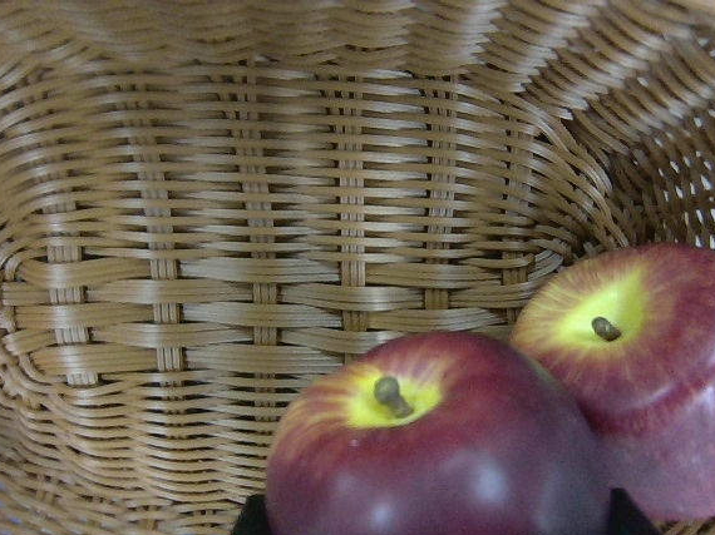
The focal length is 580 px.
If a divider were set up midway between the red apple at pixel (665, 375) and the maroon apple at pixel (437, 490), which compartment would the maroon apple at pixel (437, 490) end up in, from the camera's view: left or right? Return JSON.
=> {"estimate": "left"}
If y counts upward from the bottom of the image, does min(y of the maroon apple at pixel (437, 490), y of the red apple at pixel (665, 375)) equal the y of the maroon apple at pixel (437, 490)? Return JSON.
=> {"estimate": "yes"}
A horizontal line sweeps up the photo from the bottom edge. Which of the red apple at pixel (665, 375) or the maroon apple at pixel (437, 490) does it touch first? Return JSON.
=> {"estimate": "the maroon apple"}
If I put my fingers on the left side of the red apple at pixel (665, 375), from the camera's view, are they between the red apple at pixel (665, 375) and the maroon apple at pixel (437, 490)? Return JSON.
=> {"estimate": "yes"}
